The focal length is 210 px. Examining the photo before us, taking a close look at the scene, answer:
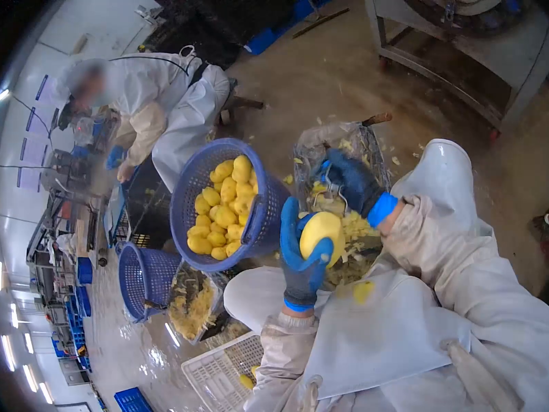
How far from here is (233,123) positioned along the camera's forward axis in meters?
1.23

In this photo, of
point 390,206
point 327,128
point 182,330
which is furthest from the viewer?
point 182,330

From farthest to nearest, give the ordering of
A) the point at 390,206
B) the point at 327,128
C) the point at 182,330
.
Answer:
the point at 182,330
the point at 327,128
the point at 390,206

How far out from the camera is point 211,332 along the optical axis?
3.025 ft

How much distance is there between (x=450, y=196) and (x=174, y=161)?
926 millimetres

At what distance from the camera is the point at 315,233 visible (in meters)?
0.29

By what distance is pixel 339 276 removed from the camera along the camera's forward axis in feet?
2.61

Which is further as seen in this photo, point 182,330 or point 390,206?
point 182,330

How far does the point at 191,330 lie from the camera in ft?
3.03

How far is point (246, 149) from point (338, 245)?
1.528ft

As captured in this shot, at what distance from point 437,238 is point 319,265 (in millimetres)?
174

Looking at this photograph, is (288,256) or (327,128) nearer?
(288,256)

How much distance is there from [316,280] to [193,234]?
60.9 cm

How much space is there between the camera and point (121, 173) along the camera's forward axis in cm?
80.1

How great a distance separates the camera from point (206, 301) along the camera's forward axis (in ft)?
3.54

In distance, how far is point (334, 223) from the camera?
0.29m

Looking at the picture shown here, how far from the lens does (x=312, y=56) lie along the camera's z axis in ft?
3.68

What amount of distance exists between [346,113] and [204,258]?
93.4 centimetres

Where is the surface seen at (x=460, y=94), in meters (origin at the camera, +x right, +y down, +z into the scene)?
(0.806, -0.522, 0.562)

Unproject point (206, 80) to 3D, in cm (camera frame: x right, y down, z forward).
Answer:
(-31.4, -55.6, 79.0)

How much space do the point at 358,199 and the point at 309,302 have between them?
0.606ft

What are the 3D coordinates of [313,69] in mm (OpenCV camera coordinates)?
(219, -859, 1111)
